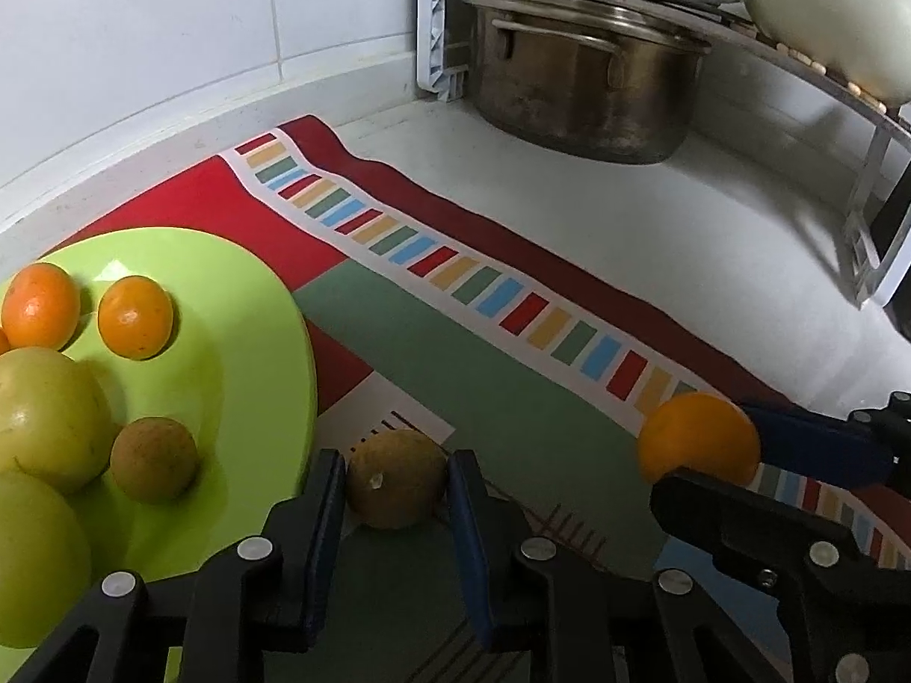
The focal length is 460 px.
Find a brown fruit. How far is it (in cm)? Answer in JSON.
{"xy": [395, 478], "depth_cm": 11.5}
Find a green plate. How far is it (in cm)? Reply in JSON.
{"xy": [259, 317], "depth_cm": 15.9}
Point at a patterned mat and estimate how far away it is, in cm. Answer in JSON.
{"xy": [476, 355], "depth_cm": 16.9}
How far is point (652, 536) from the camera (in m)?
0.12
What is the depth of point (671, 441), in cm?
9.8
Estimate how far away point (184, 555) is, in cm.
10.6
